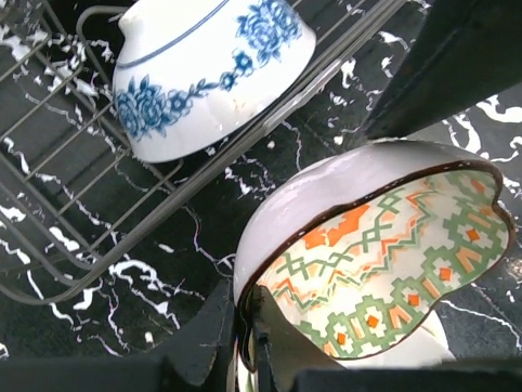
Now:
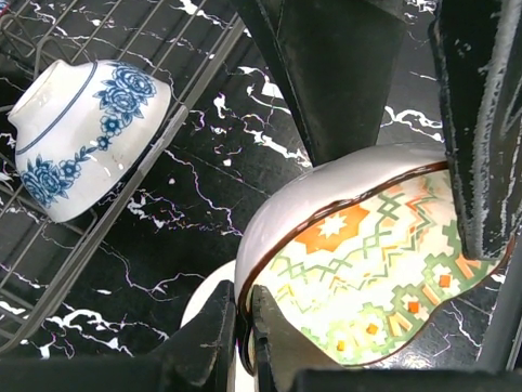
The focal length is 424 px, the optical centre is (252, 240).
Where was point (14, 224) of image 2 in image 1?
[88, 147]
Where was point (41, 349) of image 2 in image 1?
[85, 292]
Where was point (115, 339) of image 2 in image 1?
[165, 303]
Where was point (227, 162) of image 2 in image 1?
[339, 140]
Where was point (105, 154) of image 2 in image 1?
[226, 95]
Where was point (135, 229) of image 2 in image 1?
[218, 187]
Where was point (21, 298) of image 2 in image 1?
[76, 230]
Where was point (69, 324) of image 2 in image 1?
[121, 273]
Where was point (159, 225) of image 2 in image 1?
[245, 191]
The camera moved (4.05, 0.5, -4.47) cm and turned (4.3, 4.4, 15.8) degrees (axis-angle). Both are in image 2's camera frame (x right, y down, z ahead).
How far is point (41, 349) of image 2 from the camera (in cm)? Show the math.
Match in image 1: (85, 292)
Lens distortion: small
Without the rotation = (85, 292) rotated by (-4.3, -4.4, -15.8) degrees = (70, 377)
Shift in x = 70 - 41 = 29 px
Pixels from centre = 70 - 252 = -182 px
Depth = (focal length * move right - pixels from centre * move ahead) / shift = (424 * 4.05 - (-182) * (-4.47)) / 29 = (1717.2 - 813.54) / 29 = 903.66 / 29 = 31.2 cm
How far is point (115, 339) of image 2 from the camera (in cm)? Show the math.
Match in image 1: (165, 303)
Lens distortion: small
Without the rotation = (165, 303) rotated by (-4.3, -4.4, -15.8) degrees = (155, 364)
Shift in x = 155 - 115 = 40 px
Pixels from centre = 155 - 252 = -97 px
Depth = (focal length * move right - pixels from centre * move ahead) / shift = (424 * 4.05 - (-97) * (-4.47)) / 40 = (1717.2 - 433.59) / 40 = 1283.61 / 40 = 32.1 cm
